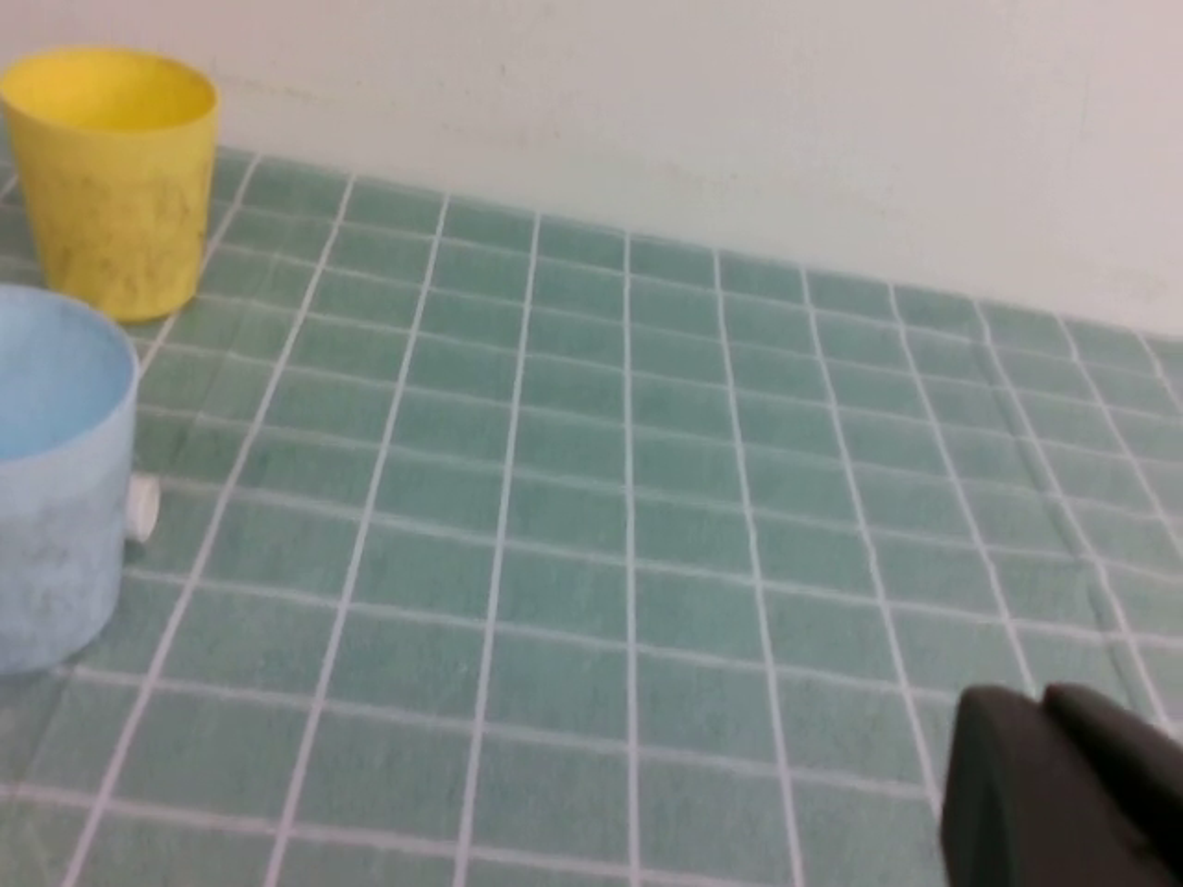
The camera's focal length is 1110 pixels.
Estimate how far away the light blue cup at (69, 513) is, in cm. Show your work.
True size ≈ 10.4 cm
Edge pixels: (69, 300), (69, 655)
Size in the image = 655 − 300 = 355 px
Depth = focal length × true size ÷ size in the image = 1110 × 10.4 ÷ 355 = 32.5 cm
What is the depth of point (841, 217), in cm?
63.0
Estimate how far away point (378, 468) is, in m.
0.43
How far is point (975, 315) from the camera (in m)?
0.64
